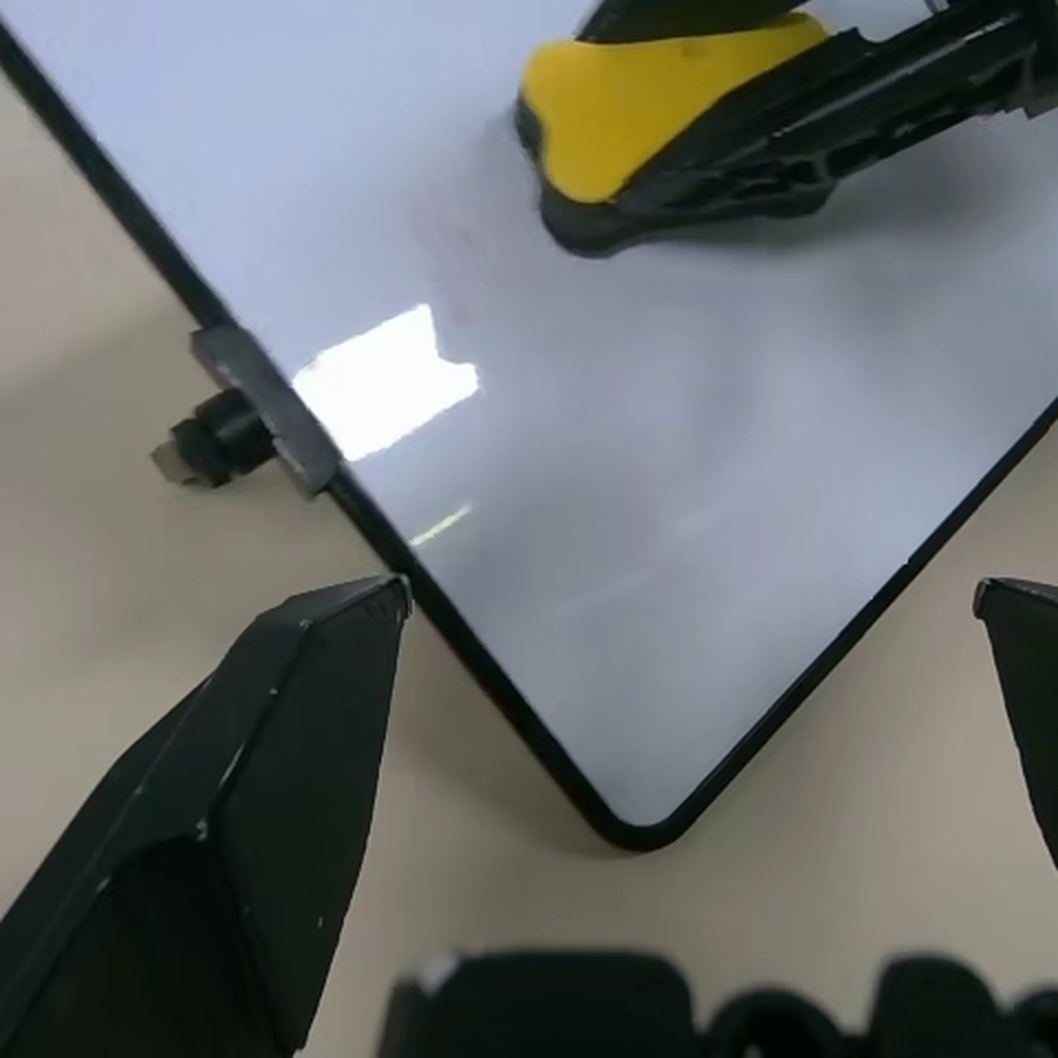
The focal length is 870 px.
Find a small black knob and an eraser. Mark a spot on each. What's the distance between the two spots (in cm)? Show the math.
Small black knob: at (197, 441), depth ~ 12.5 cm
Eraser: at (660, 100), depth ~ 16.0 cm
Gap across the image ~ 9.6 cm
Depth gap = 16.0 - 12.5 = 3.5 cm
Total distance = sqrt(gap across the image**2 + depth gap**2) = sqrt(9.6**2 + 3.5**2) = 10.2 cm
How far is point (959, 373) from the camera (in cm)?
19.8
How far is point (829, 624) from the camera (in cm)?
17.7
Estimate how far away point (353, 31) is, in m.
0.151
